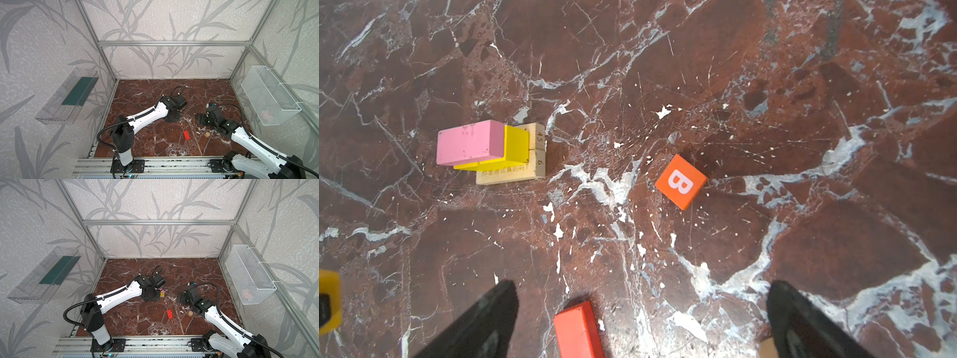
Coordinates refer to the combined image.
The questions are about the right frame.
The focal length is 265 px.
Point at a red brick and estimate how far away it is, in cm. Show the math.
Position in the image: (580, 340)
Endpoints: (558, 347), (600, 336)
Apparent size = sqrt((600 - 558)^2 + (347 - 336)^2) = 43 px
True size: about 3.3 cm
Depth = focal length * true size / apparent size = 265 * 3.3 / 43 = 20.3 cm
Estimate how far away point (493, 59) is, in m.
0.314
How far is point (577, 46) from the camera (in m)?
0.276
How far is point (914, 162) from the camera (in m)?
0.172
